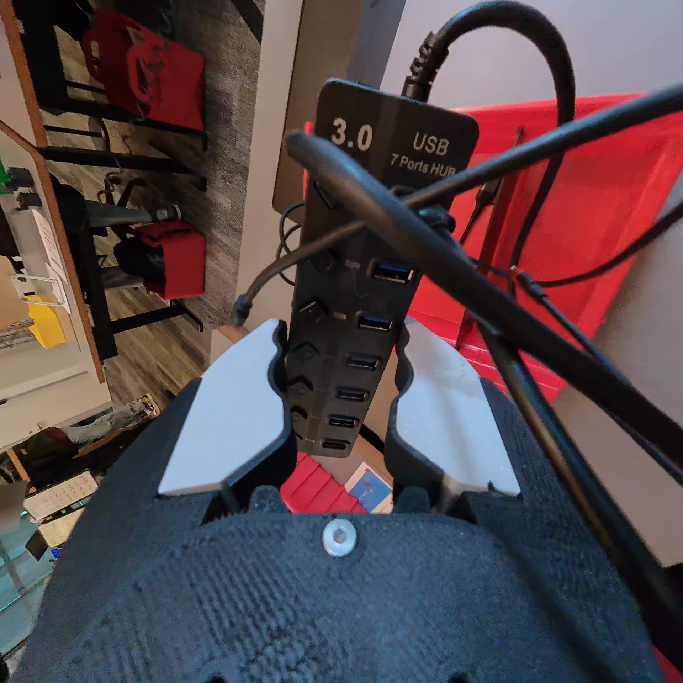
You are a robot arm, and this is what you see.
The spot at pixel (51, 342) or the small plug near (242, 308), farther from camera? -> spot at pixel (51, 342)
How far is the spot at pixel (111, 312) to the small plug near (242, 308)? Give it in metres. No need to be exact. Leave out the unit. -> 4.1
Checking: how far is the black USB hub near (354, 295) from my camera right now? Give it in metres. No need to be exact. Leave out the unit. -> 0.1
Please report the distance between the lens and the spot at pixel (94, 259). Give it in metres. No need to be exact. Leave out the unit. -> 1.4
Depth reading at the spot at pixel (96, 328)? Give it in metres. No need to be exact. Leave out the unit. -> 1.6
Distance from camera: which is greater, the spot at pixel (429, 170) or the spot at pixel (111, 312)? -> spot at pixel (111, 312)
